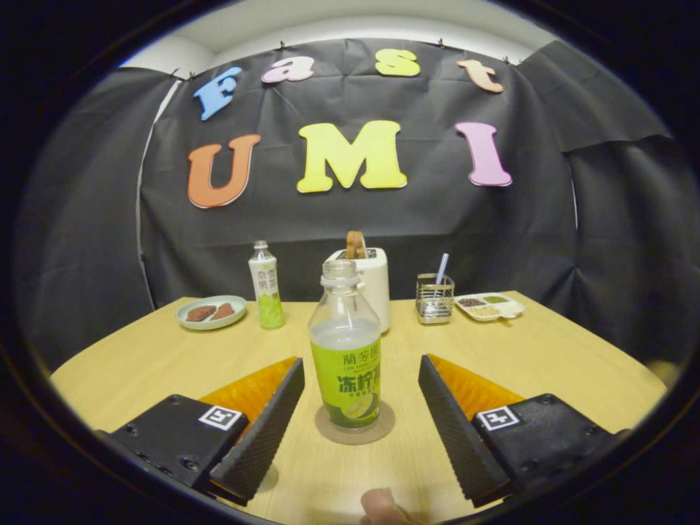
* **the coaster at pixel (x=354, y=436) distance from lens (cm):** 19.6
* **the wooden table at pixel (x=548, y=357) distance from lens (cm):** 25.8
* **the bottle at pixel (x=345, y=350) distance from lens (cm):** 17.8
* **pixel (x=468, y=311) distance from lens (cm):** 47.9
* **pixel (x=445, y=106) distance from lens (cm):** 62.4
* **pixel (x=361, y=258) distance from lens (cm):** 49.8
